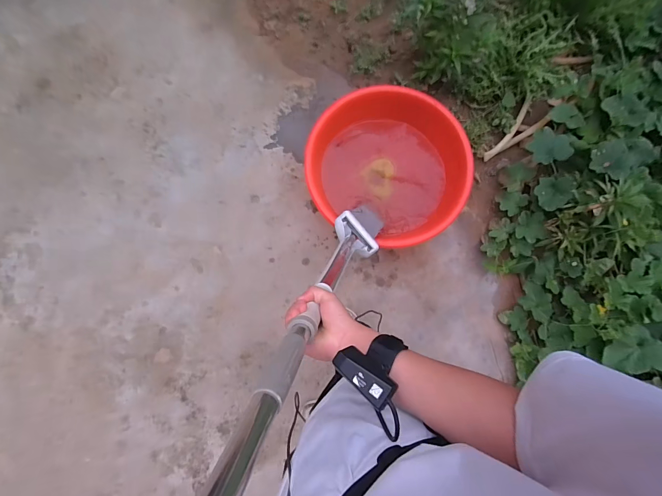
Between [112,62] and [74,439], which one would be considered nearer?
[74,439]

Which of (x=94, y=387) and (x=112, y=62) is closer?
(x=94, y=387)

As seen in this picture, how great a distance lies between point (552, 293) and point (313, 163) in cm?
107.4

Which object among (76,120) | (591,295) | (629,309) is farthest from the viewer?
(76,120)

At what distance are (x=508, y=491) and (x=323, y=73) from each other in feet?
5.28

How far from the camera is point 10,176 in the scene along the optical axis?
4.674ft

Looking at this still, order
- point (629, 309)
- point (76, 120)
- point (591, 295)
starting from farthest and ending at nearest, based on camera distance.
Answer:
point (76, 120), point (591, 295), point (629, 309)

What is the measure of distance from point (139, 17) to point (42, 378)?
1641 millimetres

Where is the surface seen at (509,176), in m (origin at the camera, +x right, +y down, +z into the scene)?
(0.781, -0.314, 1.441)

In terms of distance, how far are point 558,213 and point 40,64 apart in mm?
2311

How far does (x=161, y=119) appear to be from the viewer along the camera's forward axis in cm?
148.4

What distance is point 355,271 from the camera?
1.39 m

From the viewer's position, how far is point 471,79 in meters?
1.40

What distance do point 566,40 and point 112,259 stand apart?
85.25 inches

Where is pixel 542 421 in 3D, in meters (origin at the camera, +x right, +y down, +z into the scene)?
(0.175, 0.143, 0.273)

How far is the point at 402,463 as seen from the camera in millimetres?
313

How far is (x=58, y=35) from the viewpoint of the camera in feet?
5.00

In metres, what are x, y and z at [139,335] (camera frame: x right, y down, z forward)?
(-0.783, 0.358, 1.345)

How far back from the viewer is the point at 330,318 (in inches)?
17.29

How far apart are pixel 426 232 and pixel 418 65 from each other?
711 millimetres

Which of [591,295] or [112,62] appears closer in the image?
[591,295]

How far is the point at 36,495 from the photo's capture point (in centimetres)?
128.8

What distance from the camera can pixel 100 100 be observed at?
1468mm
